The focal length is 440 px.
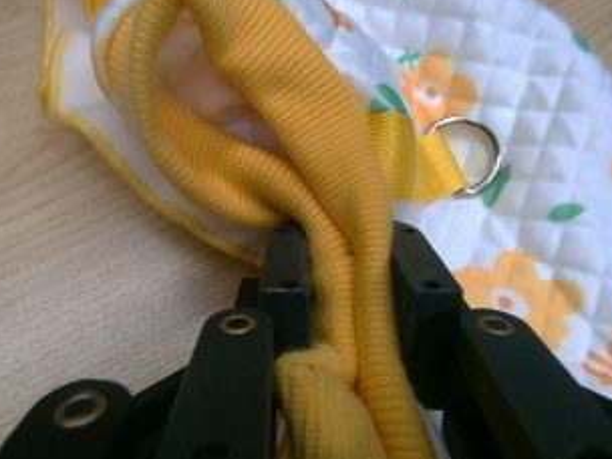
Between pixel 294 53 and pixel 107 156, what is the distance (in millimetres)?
68

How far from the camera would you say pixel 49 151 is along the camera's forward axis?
129mm

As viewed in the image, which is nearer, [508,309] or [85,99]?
[508,309]

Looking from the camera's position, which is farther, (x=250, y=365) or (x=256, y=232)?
(x=256, y=232)

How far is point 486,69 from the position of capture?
0.15 metres

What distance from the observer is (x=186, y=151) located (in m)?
0.10

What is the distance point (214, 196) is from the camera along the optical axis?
0.321ft

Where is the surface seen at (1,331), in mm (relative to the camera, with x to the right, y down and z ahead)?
(-76, 25, 106)

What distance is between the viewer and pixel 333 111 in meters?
0.09

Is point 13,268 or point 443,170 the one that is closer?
point 13,268

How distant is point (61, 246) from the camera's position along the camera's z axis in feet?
0.39

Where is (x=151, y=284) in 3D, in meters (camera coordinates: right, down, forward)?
(-0.041, 0.015, 0.116)

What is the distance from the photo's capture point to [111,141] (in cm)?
11.9

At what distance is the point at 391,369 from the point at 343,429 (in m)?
0.02

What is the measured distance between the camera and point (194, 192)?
9.7 cm

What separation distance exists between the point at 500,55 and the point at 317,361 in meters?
0.13

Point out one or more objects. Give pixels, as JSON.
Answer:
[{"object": "metal ring", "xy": [464, 154]}]
